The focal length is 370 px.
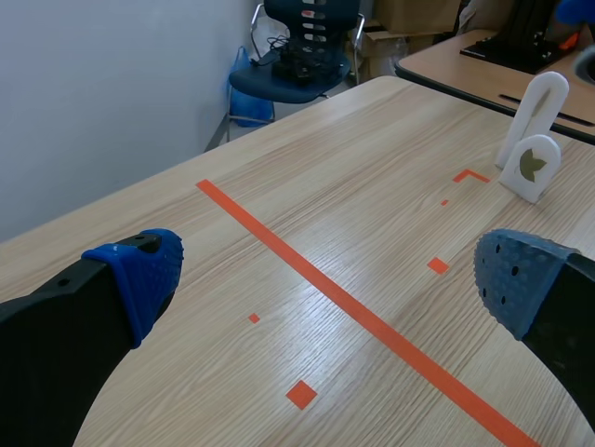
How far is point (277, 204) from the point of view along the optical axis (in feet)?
1.633

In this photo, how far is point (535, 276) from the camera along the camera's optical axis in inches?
3.27

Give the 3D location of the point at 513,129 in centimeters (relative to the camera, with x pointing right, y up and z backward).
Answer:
(30.6, 14.5, -52.1)

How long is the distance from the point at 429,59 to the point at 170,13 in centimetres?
90.9

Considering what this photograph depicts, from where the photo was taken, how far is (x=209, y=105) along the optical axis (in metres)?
1.723

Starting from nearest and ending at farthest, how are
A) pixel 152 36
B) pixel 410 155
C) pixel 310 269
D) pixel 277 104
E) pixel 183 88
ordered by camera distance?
pixel 310 269, pixel 410 155, pixel 152 36, pixel 183 88, pixel 277 104

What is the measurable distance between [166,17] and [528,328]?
4.793ft

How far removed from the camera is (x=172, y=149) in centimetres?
142.8

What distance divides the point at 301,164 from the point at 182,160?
3.636ft

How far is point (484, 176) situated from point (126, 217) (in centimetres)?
51.5

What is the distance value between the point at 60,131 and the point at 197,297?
71.4cm

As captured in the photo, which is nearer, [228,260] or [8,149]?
[228,260]

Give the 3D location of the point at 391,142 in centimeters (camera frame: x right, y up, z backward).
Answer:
(15.4, 15.0, -61.6)

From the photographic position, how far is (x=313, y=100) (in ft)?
5.047

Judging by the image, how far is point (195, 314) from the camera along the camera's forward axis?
37.4 cm

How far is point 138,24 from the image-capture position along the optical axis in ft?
3.541

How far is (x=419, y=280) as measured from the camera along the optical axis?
1.331 ft

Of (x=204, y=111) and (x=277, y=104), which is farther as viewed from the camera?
(x=277, y=104)

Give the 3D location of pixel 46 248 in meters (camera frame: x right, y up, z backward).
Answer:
(-0.305, -0.021, -0.435)

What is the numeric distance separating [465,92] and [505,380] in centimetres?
62.3

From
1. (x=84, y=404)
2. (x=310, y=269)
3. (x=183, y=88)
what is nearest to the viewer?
(x=84, y=404)

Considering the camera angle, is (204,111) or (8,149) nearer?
(8,149)

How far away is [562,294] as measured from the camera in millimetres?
77
